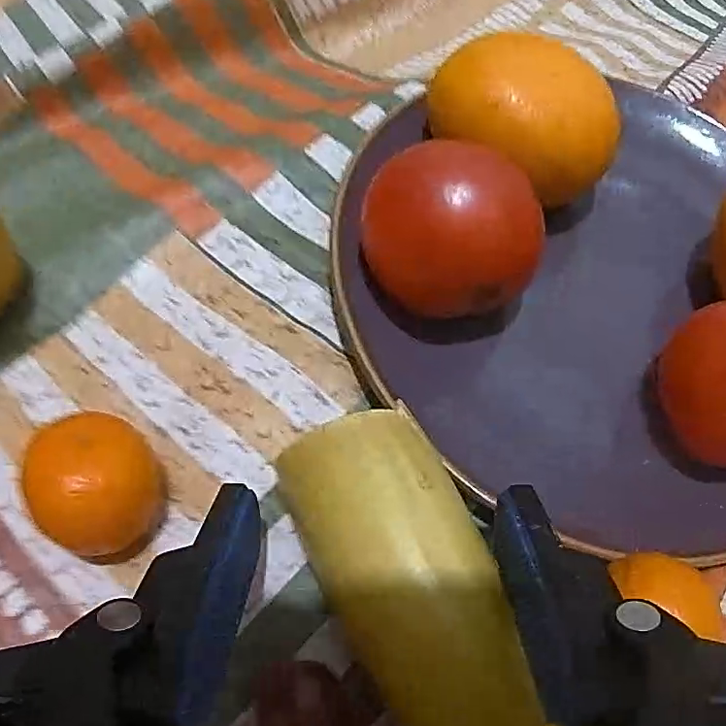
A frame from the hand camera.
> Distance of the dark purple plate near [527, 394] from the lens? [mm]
165 millimeters.
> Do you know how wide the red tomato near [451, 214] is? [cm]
4.7 centimeters.
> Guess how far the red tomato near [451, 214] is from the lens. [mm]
143 millimeters.
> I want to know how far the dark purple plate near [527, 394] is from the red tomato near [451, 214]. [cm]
5.6 centimeters.
